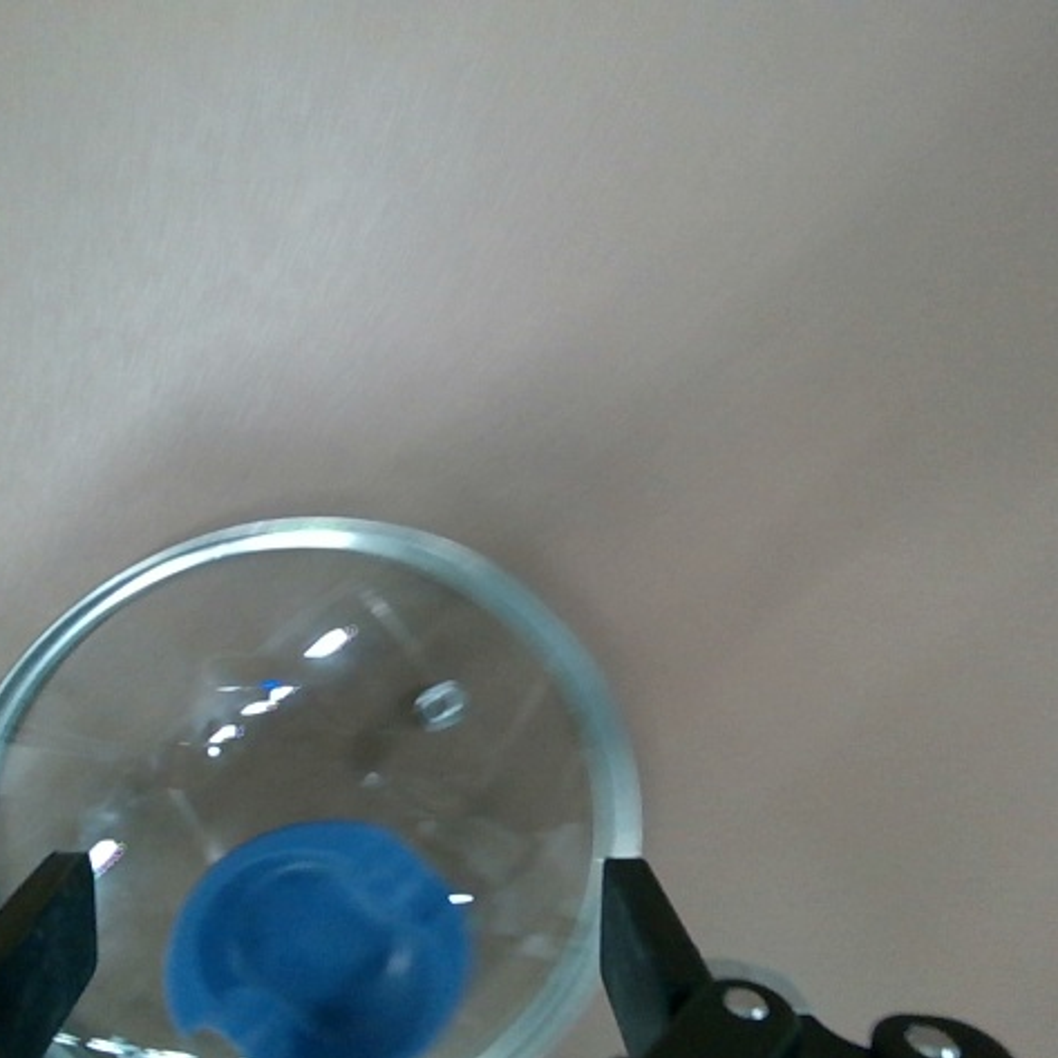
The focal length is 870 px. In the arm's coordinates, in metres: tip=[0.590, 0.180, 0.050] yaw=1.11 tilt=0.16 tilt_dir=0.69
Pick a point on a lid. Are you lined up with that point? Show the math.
Lid: pixel (359, 683)
Where the gripper would land: (350, 858)
Gap right in the picture ≈ 0.007 m
Gap up in the picture ≈ 0.020 m
Picture right, in the arm's axes = (cos(yaw), sin(yaw)) = (cos(1.11), sin(1.11)) = (0.445, 0.896)
Picture up, in the arm's axes = (-sin(yaw), cos(yaw)) = (-0.896, 0.445)
Move = gap right × picture right + gap up × picture up = 0.007 × (0.445, 0.896) + 0.020 × (-0.896, 0.445) = (-0.015, 0.015) m
New position = tip + move = (0.590, 0.180) + (-0.015, 0.015) = (0.575, 0.195) m
Length of the move = √((-0.015)² + 0.015²) = 0.021 m
Lined up (within 0.02 m)? 0.021 ≥ 0.02, so no
